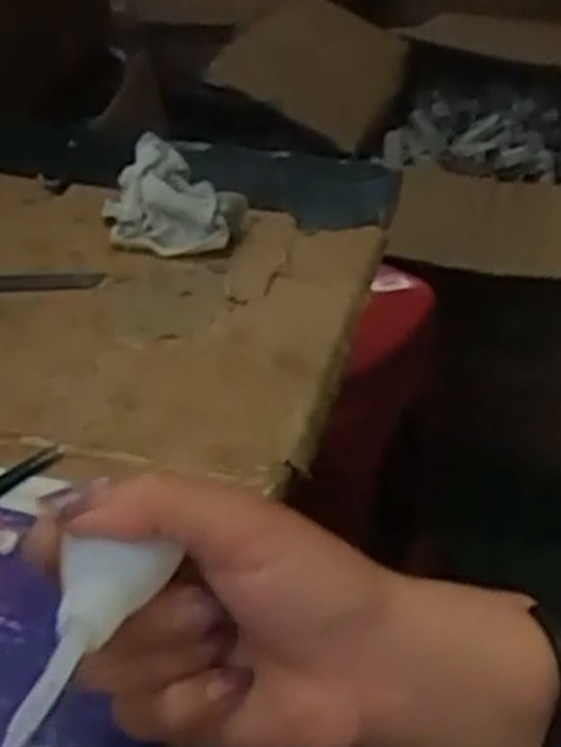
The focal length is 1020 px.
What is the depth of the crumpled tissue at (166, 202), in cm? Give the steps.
Opposite edges: (117, 179), (233, 240)
Actual size ≈ 8.3 cm
Size in pixels = √((233 − 117)² + (240 − 179)²) = 131 px
Distance from the camera = focal length × actual size / size in pixels = 1020 × 8.3 / 131 = 64.6 cm
